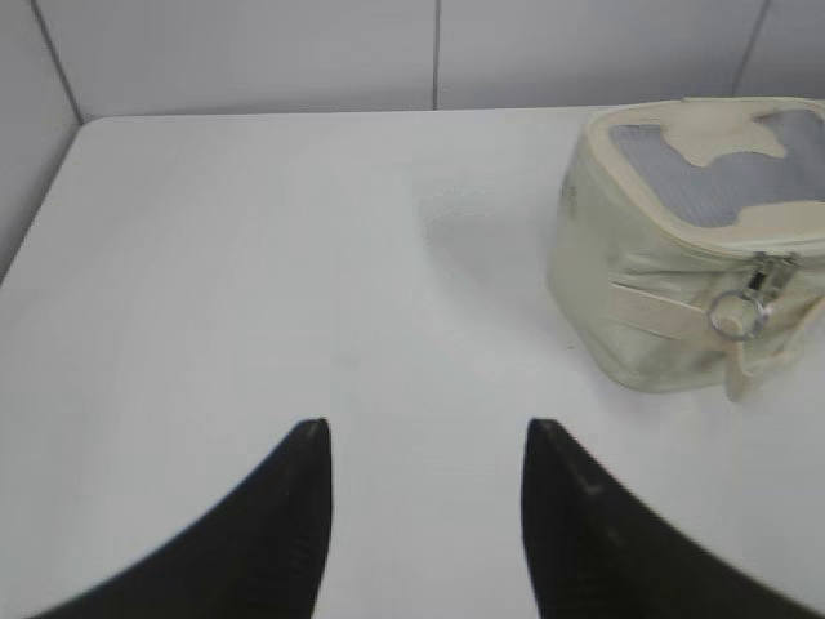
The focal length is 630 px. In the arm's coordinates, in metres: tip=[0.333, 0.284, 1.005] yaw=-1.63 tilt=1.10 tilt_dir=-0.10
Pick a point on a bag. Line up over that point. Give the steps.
Bag: pixel (689, 257)
Going straight down, the gripper lands: below the image
Error right in the image ≈ 0.127 m
Error up in the image ≈ 0.151 m
Image right, in the arm's axes = (cos(yaw), sin(yaw)) = (cos(-1.63), sin(-1.63)) = (-0.059, -0.998)
Image up, in the arm's axes = (-sin(yaw), cos(yaw)) = (0.998, -0.059)
Move = error right × image right + error up × image up = 0.127 × (-0.059, -0.998) + 0.151 × (0.998, -0.059) = (0.143, -0.136) m
Goal = tip + move = (0.333, 0.284) + (0.143, -0.136) = (0.476, 0.148) m
Length of the move = √(0.143² + (-0.136)²) = 0.197 m
Lined up before the move (within 0.02 m)? 0.197 ≥ 0.02, so no
